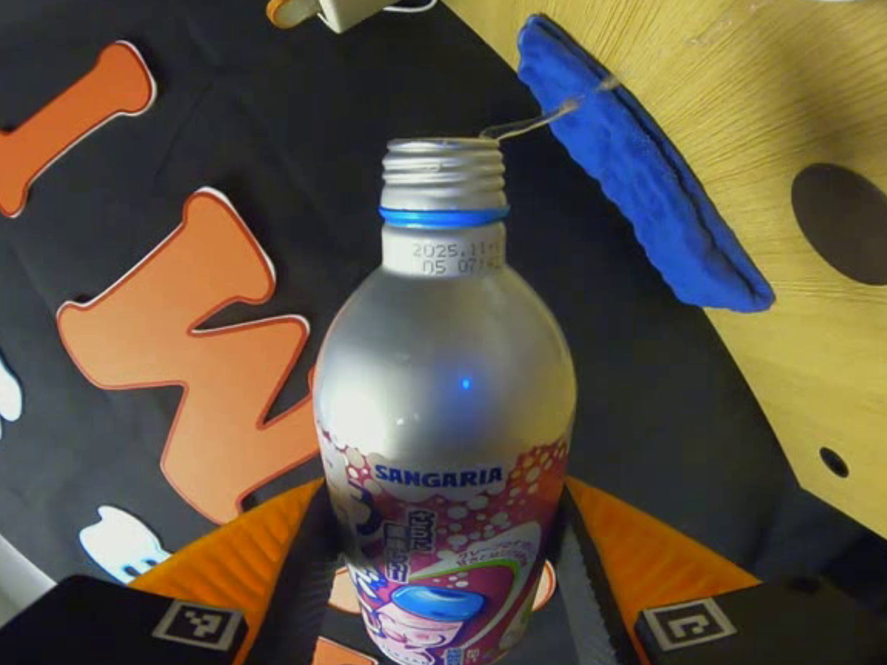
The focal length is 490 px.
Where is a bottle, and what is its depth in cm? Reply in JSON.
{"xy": [445, 360], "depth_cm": 9.0}
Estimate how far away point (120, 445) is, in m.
0.262
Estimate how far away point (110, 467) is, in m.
0.264
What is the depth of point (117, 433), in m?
0.261
